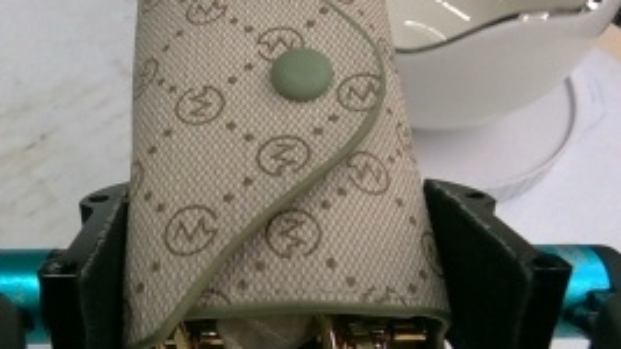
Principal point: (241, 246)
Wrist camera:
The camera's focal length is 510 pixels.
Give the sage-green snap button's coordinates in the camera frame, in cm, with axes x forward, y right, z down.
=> (9.1, 1.1, -3.1)
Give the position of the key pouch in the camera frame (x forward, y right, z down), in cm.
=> (8.9, 0.6, -1.4)
